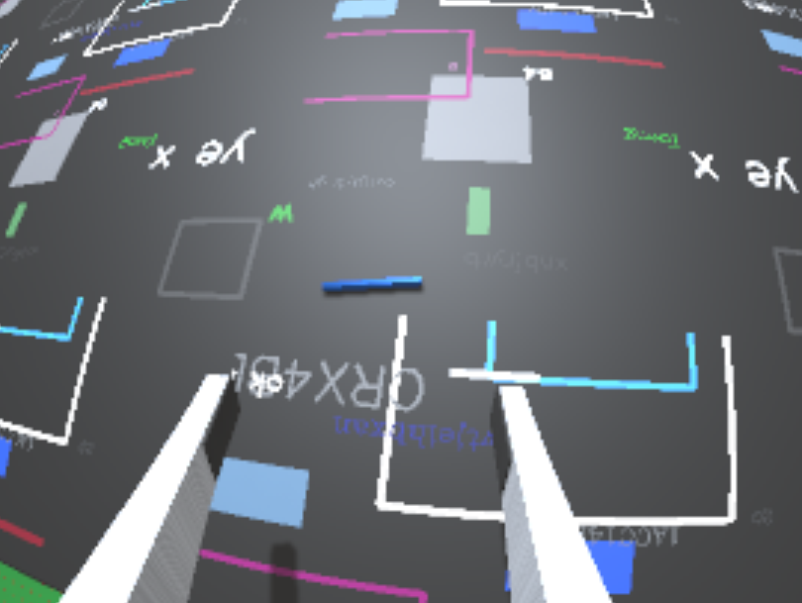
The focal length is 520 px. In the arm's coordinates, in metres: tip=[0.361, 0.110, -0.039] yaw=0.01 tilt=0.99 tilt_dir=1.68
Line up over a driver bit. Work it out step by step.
Driver bit: at (372, 283)
Spot straight below the gripper: (387, 427)
Offset right in the image ≈ -0.007 m
Offset up in the image ≈ 0.058 m
Image right, in the arm's axes = (cos(yaw), sin(yaw)) = (cos(0.01), sin(0.01)) = (1.000, 0.010)
Image up, in the arm's axes = (-sin(yaw), cos(yaw)) = (-0.010, 1.000)
Move = offset right * image right + offset up * image up = -0.007 * (1.000, 0.010) + 0.058 * (-0.010, 1.000) = (-0.008, 0.058) m
Target = tip + move = (0.361, 0.110) + (-0.008, 0.058) = (0.353, 0.168) m
Length of the move = sqrt((-0.008)^2 + 0.058^2) = 0.059 m
Lined up before the move (within 0.02 m)? 0.059 >= 0.02, so no
